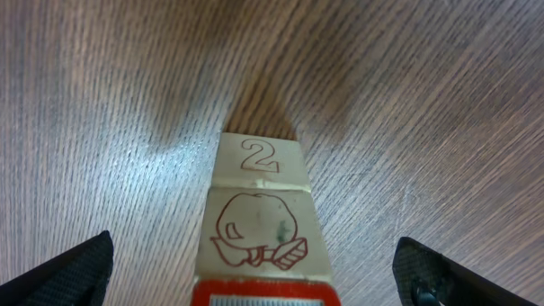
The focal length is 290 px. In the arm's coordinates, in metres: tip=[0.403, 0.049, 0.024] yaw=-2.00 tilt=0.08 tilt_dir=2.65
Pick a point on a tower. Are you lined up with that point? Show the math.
Tower: at (258, 217)
Where the gripper would land: (254, 184)
Error right in the picture ≈ 0.002 m
Error up in the picture ≈ 0.021 m (measured in the arm's xy plane; from this camera angle, the point appears below the landing spot)
Picture right, in the arm's axes = (cos(yaw), sin(yaw)) = (cos(-2.00), sin(-2.00)) = (-0.416, -0.909)
Picture up, in the arm's axes = (-sin(yaw), cos(yaw)) = (0.909, -0.416)
Move = error right × picture right + error up × picture up = 0.002 × (-0.416, -0.909) + 0.021 × (0.909, -0.416) = (0.018, -0.011) m
Target = tip + move = (0.403, 0.049) + (0.018, -0.011) = (0.421, 0.038) m
Length of the move = √(0.018² + (-0.011)²) = 0.021 m
Lined up (within 0.02 m)? 0.021 ≥ 0.02, so no
